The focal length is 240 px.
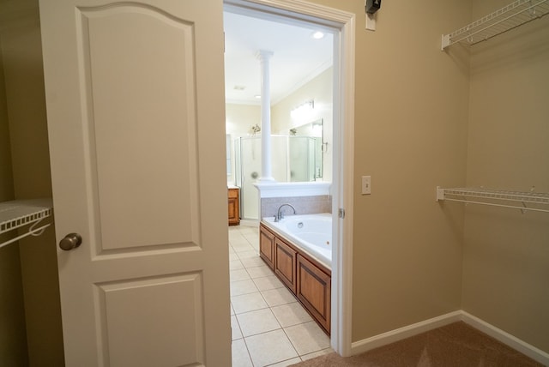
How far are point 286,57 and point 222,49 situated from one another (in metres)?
2.58

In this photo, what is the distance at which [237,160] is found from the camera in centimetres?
528

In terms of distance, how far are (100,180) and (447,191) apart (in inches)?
82.6

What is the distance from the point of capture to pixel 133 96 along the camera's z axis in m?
1.00

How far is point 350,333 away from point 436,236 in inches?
37.1

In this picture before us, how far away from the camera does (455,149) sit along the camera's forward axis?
1.76 m

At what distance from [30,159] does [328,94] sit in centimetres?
328

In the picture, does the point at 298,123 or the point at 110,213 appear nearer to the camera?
the point at 110,213

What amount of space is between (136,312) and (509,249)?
7.53 feet

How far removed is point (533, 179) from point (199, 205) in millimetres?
2004

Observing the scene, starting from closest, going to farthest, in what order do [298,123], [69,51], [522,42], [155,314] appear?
[69,51] < [155,314] < [522,42] < [298,123]

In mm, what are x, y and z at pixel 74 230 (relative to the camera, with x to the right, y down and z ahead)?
(-830, 194, 976)

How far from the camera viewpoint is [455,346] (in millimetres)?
1619

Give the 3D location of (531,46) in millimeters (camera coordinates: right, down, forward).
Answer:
(1580, -841, 1448)

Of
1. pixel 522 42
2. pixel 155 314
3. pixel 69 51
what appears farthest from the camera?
pixel 522 42

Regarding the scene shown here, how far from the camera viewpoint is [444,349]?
160 cm

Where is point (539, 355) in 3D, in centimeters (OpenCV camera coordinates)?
(164, 107, 146)

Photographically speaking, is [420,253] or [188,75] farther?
[420,253]

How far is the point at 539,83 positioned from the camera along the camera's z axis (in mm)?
1415

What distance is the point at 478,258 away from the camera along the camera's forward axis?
178 cm

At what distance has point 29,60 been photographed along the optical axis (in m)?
1.07

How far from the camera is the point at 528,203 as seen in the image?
1509 mm

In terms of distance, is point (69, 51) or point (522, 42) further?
point (522, 42)
